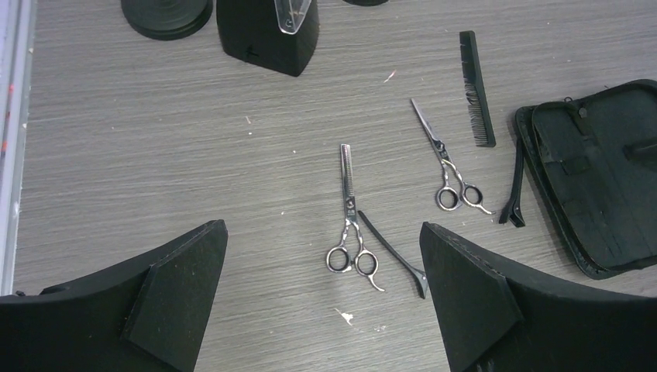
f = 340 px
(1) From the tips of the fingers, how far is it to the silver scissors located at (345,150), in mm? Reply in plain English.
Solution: The Euclidean distance from the gripper fingertips to the silver scissors located at (345,150) is 247 mm.
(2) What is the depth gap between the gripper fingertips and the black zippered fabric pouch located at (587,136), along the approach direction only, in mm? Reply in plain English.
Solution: Ignoring sideways offset, the black zippered fabric pouch located at (587,136) is ahead of the fingertips along the tool axis by 232 mm.
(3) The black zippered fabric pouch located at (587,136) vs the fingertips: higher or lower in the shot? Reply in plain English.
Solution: In the shot, the black zippered fabric pouch located at (587,136) appears higher than the fingertips.
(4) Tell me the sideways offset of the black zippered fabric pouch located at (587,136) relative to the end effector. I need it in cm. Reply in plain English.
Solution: With respect to the gripper tips, the lateral displacement of the black zippered fabric pouch located at (587,136) is 32.9 cm right.
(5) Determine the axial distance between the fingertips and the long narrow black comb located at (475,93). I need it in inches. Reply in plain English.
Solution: In the pointing direction, the distance still to close between the jaws and the long narrow black comb located at (475,93) is 11.2 in.
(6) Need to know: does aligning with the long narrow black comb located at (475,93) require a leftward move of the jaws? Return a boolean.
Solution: False
